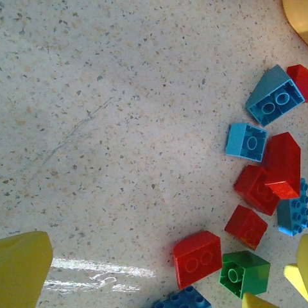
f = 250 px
Query: Could you estimate how far the green brick at column 244, row 272 is from the camera (meters)? Just the number.
Result: 0.239
Query: Tool tip moves 0.05 m along its heading. Still short of the red brick at column 197, row 257 afterwards?
Result: yes
Query: left or right for the red brick at column 197, row 257
Result: right
Query: Which way is the green brick at column 244, row 272 from the gripper, left or right?
Result: right
Query: how much up/down does the arm need to go, in the gripper frame, to face the green brick at column 244, row 272 straight on
I need it in meters. Just the number. Count up as positive.
Result: -0.138
